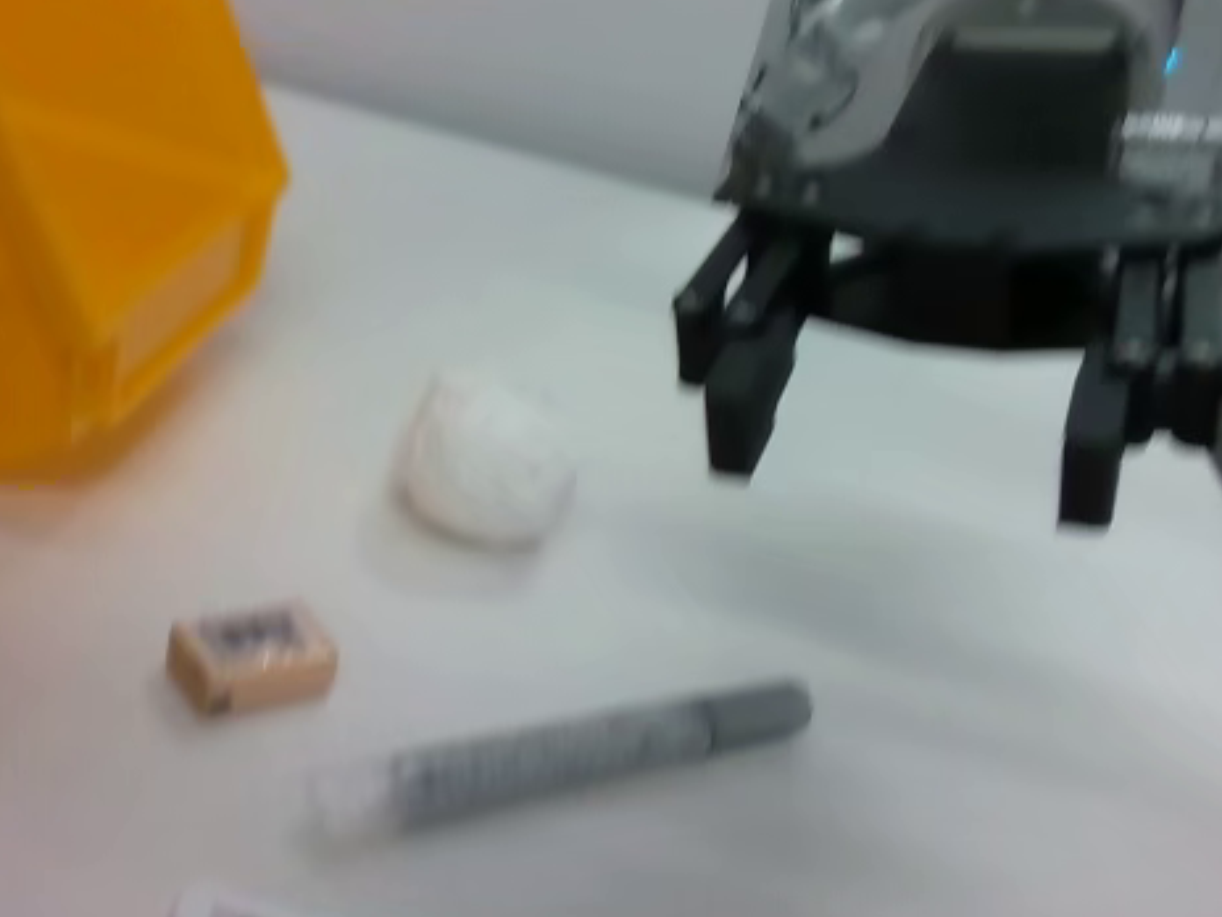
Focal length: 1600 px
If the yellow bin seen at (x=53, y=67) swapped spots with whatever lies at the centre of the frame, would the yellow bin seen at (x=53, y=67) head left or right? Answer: right
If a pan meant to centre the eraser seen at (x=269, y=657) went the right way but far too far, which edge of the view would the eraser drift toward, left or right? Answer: right
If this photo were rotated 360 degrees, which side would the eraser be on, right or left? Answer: left
